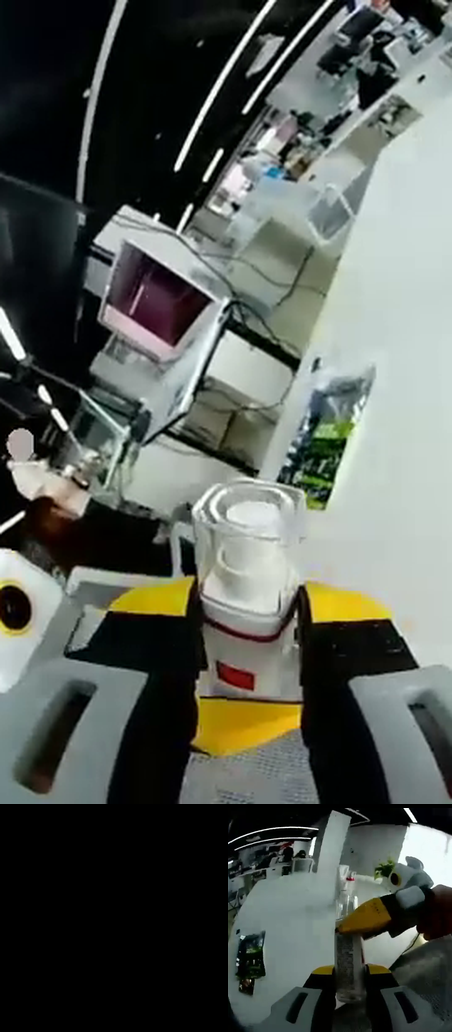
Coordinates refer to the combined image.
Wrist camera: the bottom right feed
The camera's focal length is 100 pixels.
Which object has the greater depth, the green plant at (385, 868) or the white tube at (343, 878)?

the green plant

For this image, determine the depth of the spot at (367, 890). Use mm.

about 755 mm

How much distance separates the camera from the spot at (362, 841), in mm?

about 2494 mm

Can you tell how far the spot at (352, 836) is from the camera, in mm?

about 2707 mm

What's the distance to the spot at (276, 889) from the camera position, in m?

about 0.541 m

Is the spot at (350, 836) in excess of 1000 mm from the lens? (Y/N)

Y

